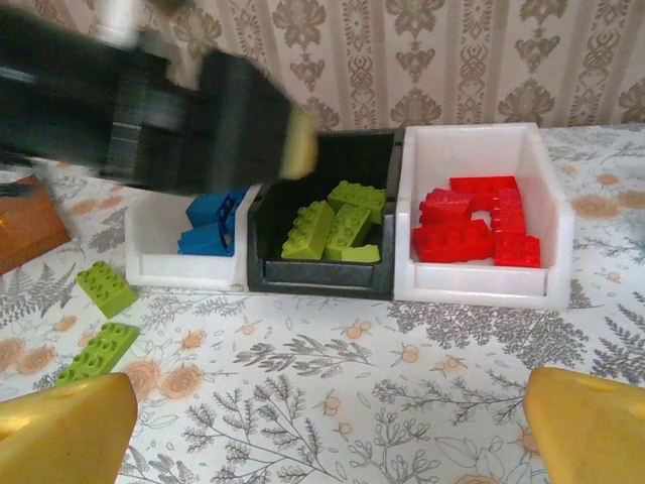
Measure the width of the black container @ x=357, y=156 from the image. Approximately 119 mm.
